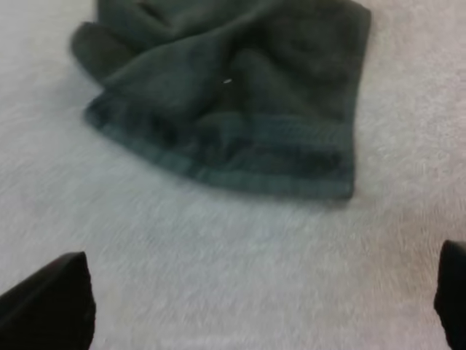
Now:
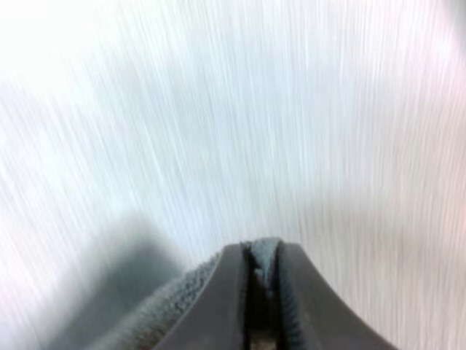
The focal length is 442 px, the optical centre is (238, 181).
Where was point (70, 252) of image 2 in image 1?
out of view
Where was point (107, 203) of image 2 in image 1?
out of view
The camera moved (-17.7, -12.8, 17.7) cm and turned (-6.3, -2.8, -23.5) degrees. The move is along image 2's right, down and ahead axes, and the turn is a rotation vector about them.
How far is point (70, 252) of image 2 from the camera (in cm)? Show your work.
In image 1: out of view, so can't triangulate
Depth ≈ 29.1 cm
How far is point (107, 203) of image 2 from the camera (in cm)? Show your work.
In image 1: out of view, so can't triangulate
Depth ≈ 29.2 cm
